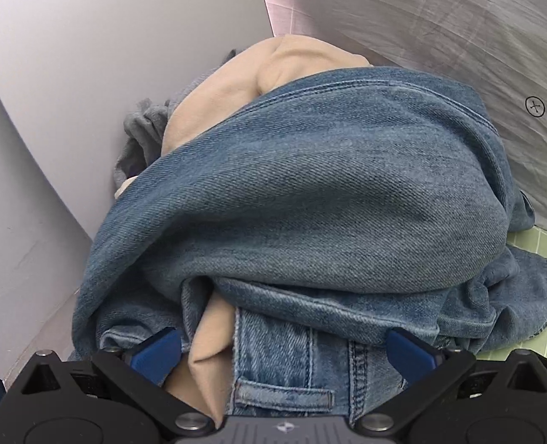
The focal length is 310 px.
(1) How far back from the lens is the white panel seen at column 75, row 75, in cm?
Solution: That's 31.8 centimetres.
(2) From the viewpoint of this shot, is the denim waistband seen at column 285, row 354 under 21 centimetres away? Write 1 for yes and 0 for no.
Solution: 1
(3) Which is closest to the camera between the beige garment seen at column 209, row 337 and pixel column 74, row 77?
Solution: The beige garment seen at column 209, row 337 is closer.
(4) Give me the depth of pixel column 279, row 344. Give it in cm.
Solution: Estimated at 16.1 centimetres.
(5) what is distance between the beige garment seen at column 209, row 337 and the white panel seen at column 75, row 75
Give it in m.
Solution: Close to 0.375 metres.
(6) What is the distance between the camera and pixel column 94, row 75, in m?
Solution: Maybe 0.339 metres.
